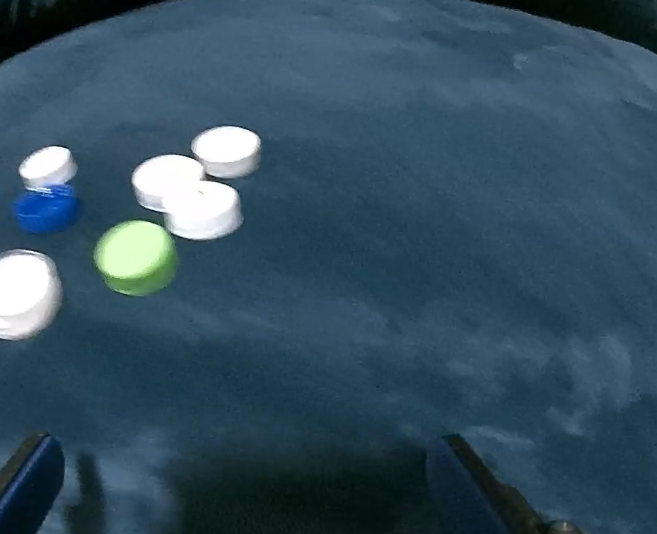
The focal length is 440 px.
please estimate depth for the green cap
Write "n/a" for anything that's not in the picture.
15 cm.
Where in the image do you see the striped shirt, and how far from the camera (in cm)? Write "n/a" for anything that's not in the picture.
n/a
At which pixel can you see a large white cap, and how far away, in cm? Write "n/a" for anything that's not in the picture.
(13, 293), 14 cm
